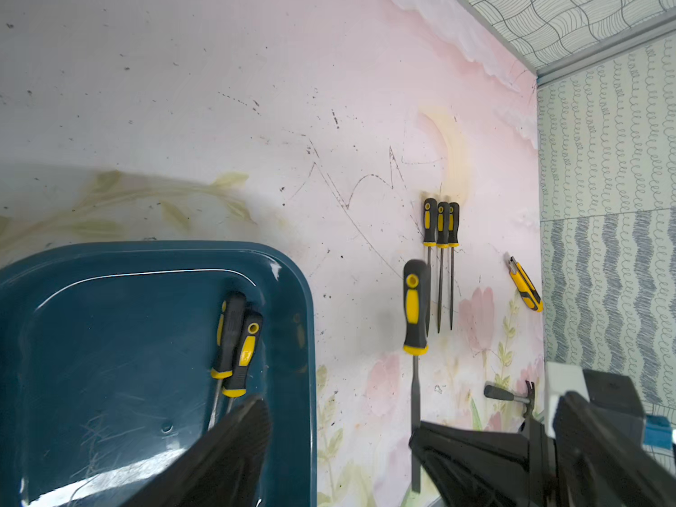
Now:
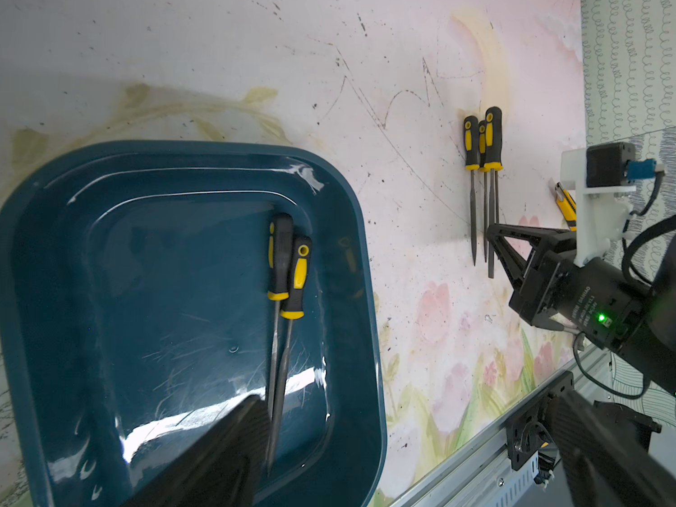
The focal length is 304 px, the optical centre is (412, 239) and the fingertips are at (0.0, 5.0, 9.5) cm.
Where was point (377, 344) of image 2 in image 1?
[315, 420]
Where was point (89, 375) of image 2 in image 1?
[4, 463]
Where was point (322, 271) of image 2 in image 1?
[270, 347]
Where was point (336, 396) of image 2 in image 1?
[269, 478]
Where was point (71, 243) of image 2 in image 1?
[10, 326]
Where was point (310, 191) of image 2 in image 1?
[267, 269]
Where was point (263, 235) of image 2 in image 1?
[214, 312]
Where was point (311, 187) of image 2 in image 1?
[267, 267]
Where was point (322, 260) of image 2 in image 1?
[271, 336]
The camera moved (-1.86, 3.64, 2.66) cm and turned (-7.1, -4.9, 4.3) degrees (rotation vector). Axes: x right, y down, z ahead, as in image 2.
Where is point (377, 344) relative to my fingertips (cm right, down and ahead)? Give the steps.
Match in image 1: (315, 420)
Lens distortion: small, but non-square pixels can throw off triangulation
Estimated depth ≈ 22.5 cm
Right of the camera ≈ -2.6 cm
Down from the camera ≈ 7.3 cm
From the fingertips = (right, down, depth) - fingertips = (-2.6, 7.3, 22.5) - (0.0, 5.0, 9.5) = (-2.6, 2.3, 13.0) cm
Would closing now pinch that exact spot? no
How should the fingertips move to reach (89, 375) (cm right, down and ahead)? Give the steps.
Match in image 1: (4, 463)
Lens distortion: small, but non-square pixels can throw off triangulation
Estimated depth ≈ 17.0 cm
Right of the camera ≈ -18.1 cm
Down from the camera ≈ 7.2 cm
From the fingertips = (right, down, depth) - fingertips = (-18.1, 7.2, 17.0) - (0.0, 5.0, 9.5) = (-18.1, 2.2, 7.5) cm
Would closing now pinch that exact spot? no
